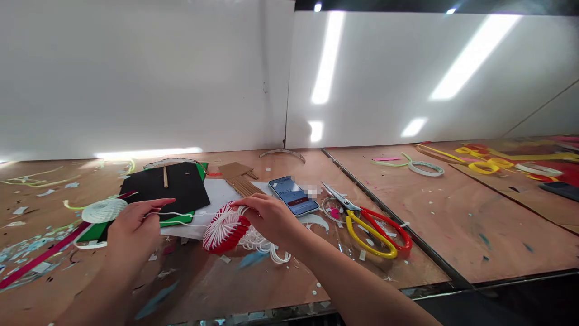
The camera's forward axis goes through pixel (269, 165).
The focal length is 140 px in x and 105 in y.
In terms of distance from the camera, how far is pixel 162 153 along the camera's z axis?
2.106 ft

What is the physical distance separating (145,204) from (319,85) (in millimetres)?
604

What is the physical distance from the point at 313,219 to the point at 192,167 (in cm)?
46.0

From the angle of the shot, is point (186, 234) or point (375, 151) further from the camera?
point (375, 151)

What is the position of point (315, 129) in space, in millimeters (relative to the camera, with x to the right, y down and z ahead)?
(185, -190, 574)

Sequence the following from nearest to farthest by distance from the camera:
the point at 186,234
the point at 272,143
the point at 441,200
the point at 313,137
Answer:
the point at 186,234
the point at 441,200
the point at 313,137
the point at 272,143

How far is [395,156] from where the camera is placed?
0.592 m

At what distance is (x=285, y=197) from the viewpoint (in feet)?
1.238

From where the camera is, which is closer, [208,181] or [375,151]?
[208,181]

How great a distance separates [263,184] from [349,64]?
0.543 meters

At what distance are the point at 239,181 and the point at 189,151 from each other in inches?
13.30

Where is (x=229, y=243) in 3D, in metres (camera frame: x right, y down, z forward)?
(-0.064, 0.168, 0.232)

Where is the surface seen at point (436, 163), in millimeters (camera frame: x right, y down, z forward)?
(646, -11, 553)

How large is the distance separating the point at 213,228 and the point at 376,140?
0.768 meters

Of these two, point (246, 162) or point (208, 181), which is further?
point (246, 162)

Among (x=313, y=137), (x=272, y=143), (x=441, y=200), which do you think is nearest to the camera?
(x=441, y=200)

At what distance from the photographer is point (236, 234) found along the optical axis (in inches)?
9.20

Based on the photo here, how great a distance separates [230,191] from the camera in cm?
40.8

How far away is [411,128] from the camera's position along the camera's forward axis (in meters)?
0.633

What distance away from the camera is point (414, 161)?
1.788 feet

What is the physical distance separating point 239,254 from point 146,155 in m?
0.656

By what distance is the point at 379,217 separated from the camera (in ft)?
1.073

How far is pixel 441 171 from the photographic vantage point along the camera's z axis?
1.613 feet
